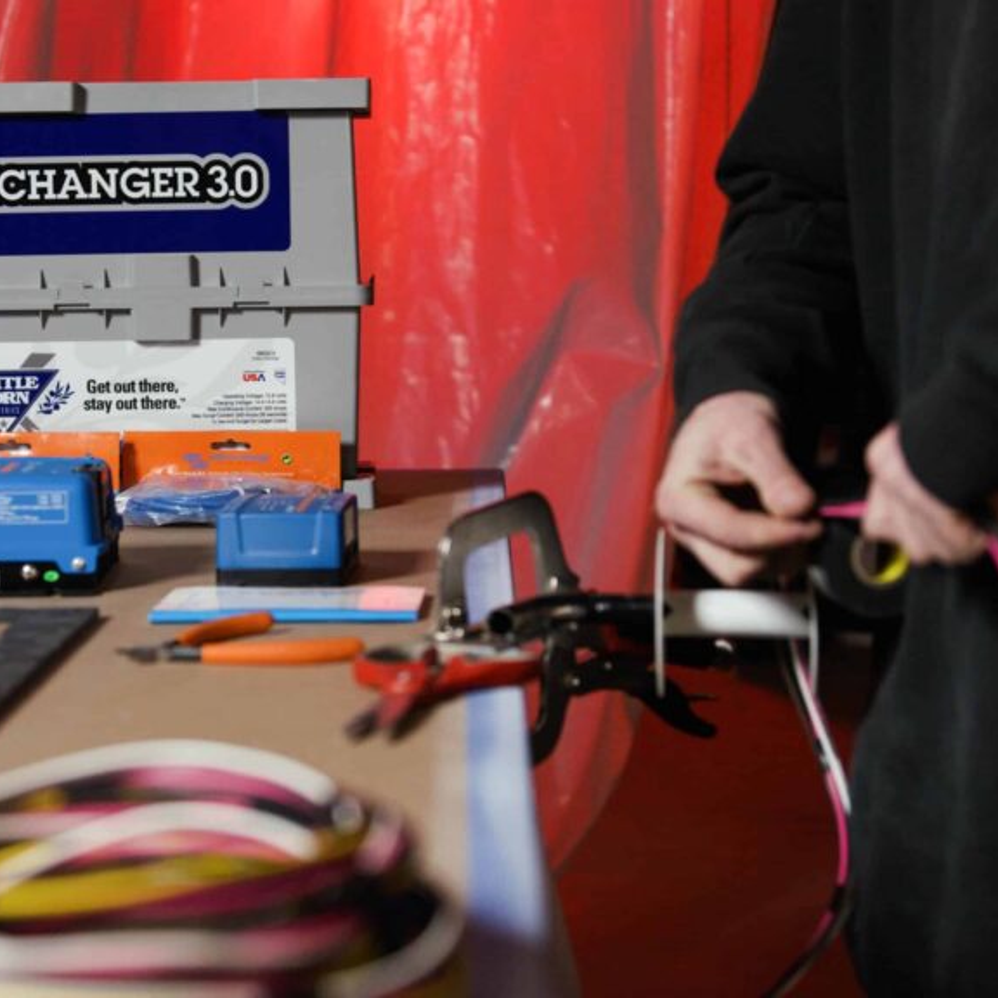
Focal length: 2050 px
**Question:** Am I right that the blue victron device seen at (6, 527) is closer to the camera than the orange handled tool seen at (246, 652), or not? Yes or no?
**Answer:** No.

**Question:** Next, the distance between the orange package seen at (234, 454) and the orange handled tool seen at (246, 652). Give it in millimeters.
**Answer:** The orange package seen at (234, 454) and the orange handled tool seen at (246, 652) are 544 mm apart.

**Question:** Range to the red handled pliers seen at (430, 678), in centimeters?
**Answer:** The red handled pliers seen at (430, 678) is at a depth of 98.6 cm.

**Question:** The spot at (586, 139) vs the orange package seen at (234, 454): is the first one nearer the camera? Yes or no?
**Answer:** No.

